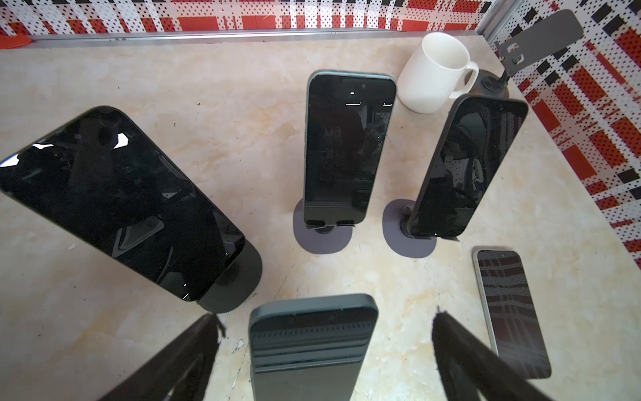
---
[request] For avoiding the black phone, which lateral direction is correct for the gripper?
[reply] Left.
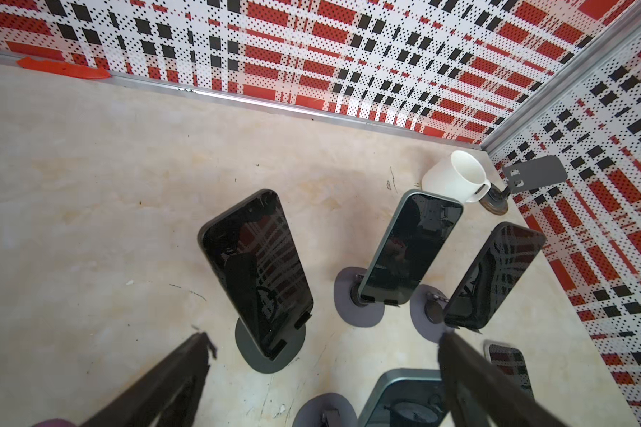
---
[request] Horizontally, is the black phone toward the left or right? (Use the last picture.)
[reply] Right.
